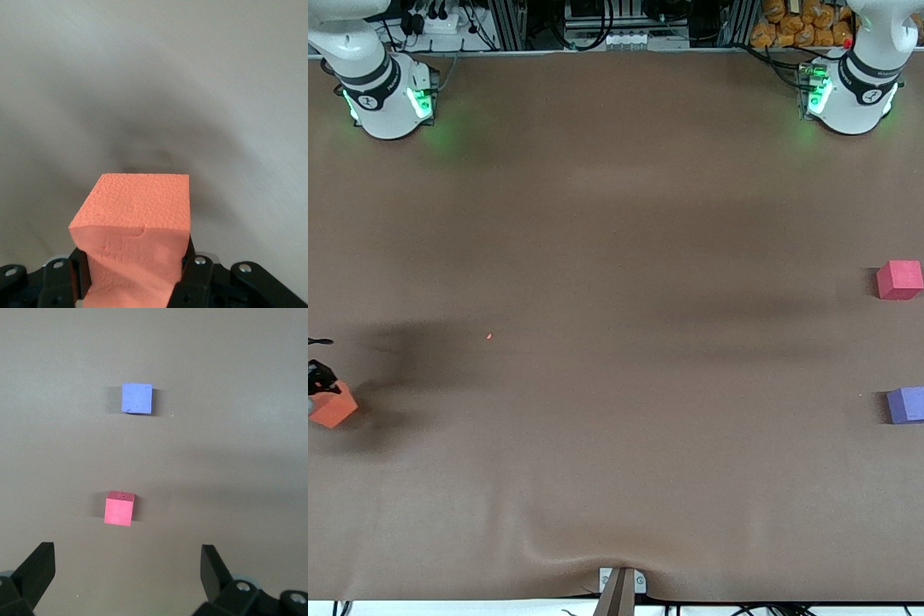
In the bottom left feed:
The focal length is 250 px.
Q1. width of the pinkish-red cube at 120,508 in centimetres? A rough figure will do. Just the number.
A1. 6

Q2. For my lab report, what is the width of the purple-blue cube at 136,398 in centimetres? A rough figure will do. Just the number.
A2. 6

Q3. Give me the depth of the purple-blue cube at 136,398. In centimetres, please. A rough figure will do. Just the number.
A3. 51

